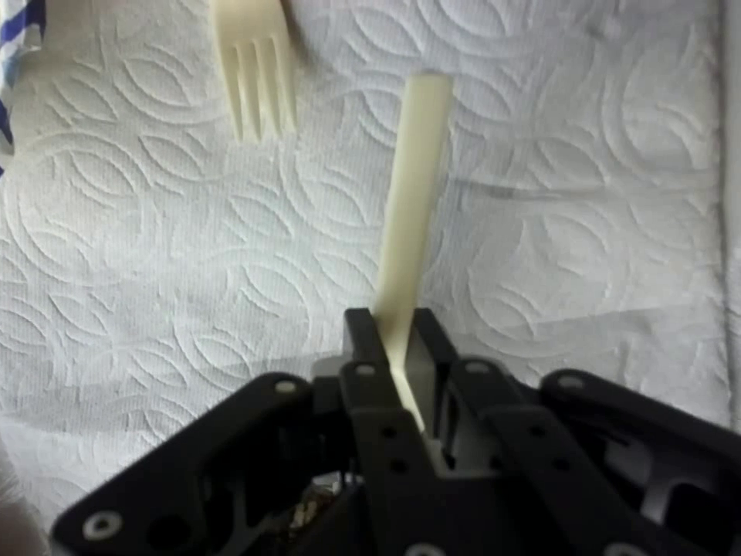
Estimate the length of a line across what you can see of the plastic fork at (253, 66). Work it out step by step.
True span ≈ 2.5 cm
Endpoints: (220, 74), (293, 58)
Span in pixels = √((293 - 220)² + (74 - 58)²) = 75 px
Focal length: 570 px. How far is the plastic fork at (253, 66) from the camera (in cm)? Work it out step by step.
Distance = focal length · true span / span in pixels = 570 · 2.5 / 75 = 19.0 cm
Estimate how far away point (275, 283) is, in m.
0.210
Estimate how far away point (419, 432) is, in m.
0.099
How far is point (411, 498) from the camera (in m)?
0.081
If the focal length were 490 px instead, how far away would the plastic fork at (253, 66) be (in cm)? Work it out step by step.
Distance = focal length · true span / span in pixels = 490 · 2.5 / 75 = 16.3 cm
